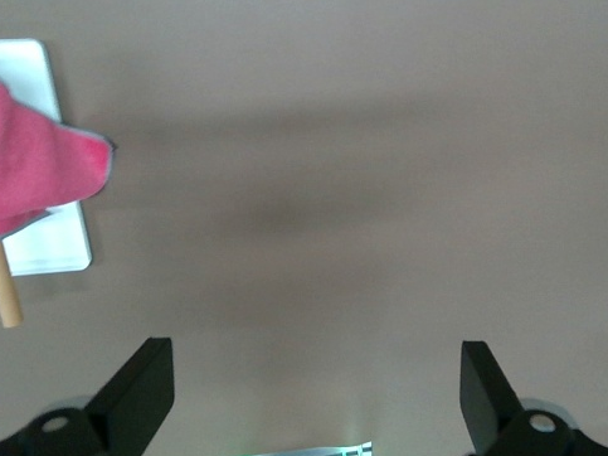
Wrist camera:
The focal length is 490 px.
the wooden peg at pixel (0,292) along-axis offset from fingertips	24.3cm
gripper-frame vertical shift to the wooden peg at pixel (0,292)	down: 6.8cm
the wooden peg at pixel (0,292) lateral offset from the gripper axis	left: 28.9cm
